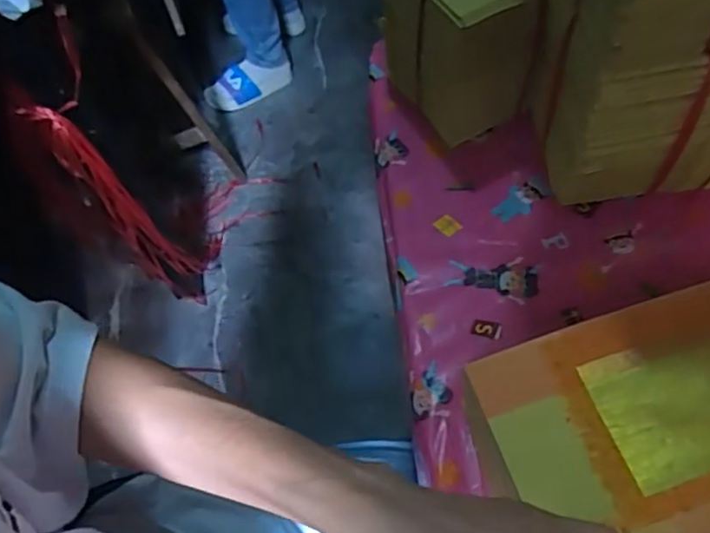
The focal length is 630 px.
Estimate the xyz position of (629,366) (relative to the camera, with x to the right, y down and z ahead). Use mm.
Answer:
(181, 66, 391)

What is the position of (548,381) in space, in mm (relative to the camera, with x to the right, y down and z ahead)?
(126, 76, 395)

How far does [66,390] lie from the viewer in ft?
1.15

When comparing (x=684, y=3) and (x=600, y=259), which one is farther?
(x=600, y=259)

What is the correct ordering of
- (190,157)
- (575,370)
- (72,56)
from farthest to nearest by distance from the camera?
(190,157), (72,56), (575,370)

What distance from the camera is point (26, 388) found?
344mm

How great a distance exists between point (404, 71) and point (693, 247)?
0.995 ft

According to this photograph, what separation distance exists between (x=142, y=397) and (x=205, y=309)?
1085 millimetres

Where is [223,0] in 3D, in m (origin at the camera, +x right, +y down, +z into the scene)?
(-0.327, -0.674, 1.706)

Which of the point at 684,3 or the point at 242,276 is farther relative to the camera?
the point at 242,276

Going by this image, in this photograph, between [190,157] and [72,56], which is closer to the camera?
[72,56]

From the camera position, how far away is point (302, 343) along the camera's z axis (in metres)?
1.37

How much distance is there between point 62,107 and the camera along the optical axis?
1.01 meters

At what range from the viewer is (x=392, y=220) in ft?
1.81

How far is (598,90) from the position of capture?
41.4cm

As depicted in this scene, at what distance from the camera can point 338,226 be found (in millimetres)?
1484

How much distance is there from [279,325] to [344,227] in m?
0.28

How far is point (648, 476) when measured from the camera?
0.35 meters

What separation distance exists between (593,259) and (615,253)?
0.066ft

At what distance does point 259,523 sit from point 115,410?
0.25 m

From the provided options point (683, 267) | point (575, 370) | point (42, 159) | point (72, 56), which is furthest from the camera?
point (42, 159)

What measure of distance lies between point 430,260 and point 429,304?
46 millimetres

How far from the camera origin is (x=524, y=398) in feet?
1.29
